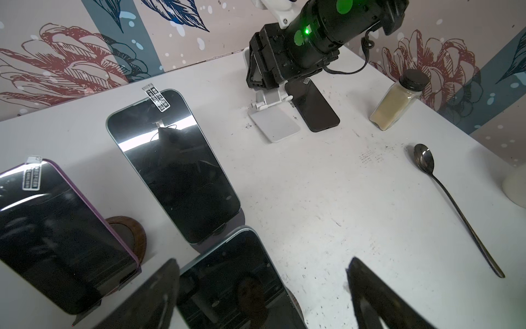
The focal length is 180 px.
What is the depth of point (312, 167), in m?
0.339
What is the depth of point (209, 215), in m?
0.209
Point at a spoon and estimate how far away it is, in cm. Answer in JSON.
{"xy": [456, 205], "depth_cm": 30.9}
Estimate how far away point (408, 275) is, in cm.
25.8
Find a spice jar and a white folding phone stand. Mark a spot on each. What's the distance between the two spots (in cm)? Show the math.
Spice jar: pixel (398, 100), depth: about 33.8 cm
White folding phone stand: pixel (274, 124), depth: about 38.5 cm
Gap in the image plane: about 22.6 cm
Depth gap = 38.5 - 33.8 = 4.7 cm
Distance = sqrt(gap in the image plane^2 + depth gap^2) = sqrt(22.6^2 + 4.7^2) = 23.1 cm
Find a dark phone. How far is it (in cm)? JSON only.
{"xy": [237, 279], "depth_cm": 14.1}
